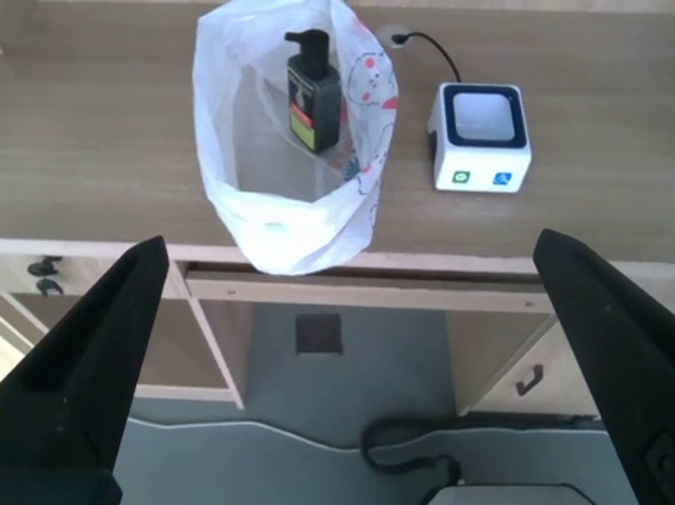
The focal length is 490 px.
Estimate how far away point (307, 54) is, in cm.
50.0
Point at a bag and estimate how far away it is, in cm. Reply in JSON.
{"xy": [299, 231], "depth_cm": 43.7}
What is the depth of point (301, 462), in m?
1.079
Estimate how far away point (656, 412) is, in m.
0.085
